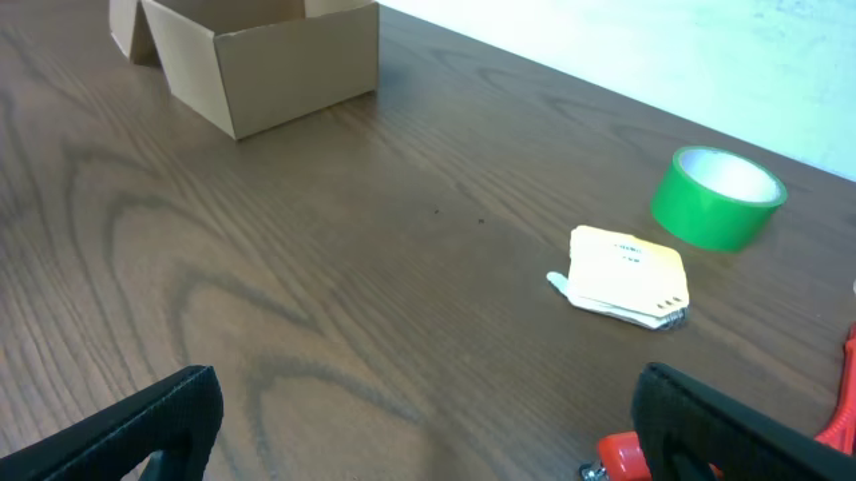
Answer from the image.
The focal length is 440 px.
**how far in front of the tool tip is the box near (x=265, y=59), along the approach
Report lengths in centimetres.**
It's 35.6 centimetres.

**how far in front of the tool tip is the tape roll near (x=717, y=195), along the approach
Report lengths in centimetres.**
It's 25.0 centimetres.

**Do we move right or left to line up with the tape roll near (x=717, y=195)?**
I'm going with right.

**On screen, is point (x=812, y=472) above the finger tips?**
No.

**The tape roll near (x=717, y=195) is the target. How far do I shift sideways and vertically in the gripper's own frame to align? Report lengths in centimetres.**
Aligning the claw with the tape roll near (x=717, y=195) in gripper coordinates takes 22.7 centimetres to the right and 3.8 centimetres down.

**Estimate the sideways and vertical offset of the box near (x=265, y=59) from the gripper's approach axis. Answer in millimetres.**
In the gripper's own frame, pointing the fingers straight at the box near (x=265, y=59) calls for a shift of 148 millimetres to the left and 57 millimetres up.

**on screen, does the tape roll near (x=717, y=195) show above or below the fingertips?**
The tape roll near (x=717, y=195) appears above the fingertips in the 2D image.

